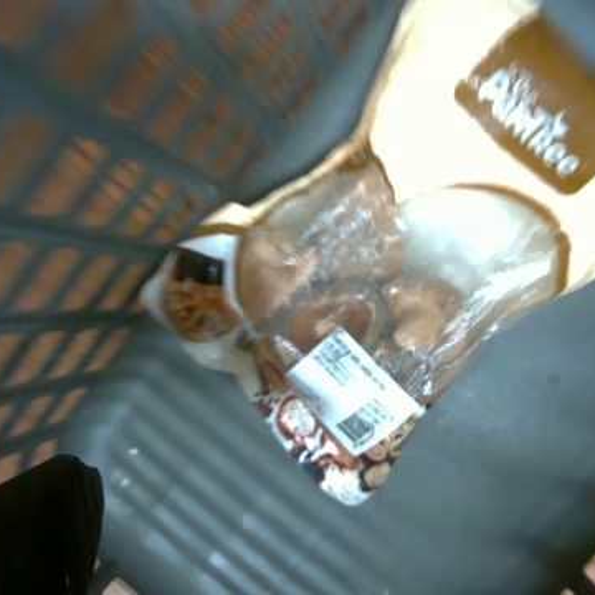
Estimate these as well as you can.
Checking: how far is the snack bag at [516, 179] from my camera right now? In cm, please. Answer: It's about 22.8 cm away.
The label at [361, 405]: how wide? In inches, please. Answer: About 1.9 in.
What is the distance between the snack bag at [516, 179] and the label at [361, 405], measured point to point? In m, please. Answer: That's roughly 0.116 m.
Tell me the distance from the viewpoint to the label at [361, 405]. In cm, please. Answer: The label at [361, 405] sits about 22.8 cm away.
